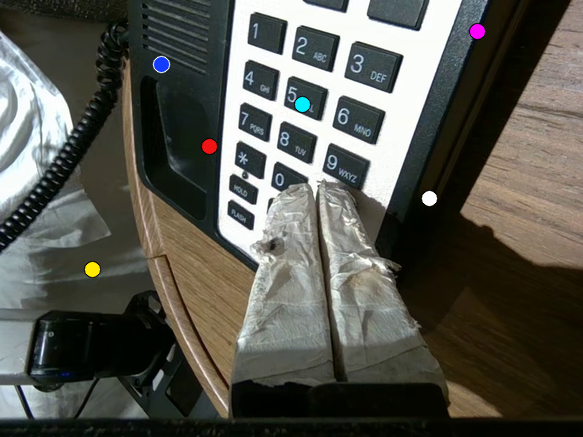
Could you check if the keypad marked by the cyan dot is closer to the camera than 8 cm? no
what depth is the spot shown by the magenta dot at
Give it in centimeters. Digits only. 9.2
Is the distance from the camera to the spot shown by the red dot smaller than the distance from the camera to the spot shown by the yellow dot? yes
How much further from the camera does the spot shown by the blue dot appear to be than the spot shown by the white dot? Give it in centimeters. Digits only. 4.2
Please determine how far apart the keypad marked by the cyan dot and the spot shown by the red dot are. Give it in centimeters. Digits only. 5.0
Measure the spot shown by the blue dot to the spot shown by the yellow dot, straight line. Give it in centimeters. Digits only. 54.3
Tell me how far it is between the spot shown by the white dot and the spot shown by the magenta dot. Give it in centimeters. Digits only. 4.7
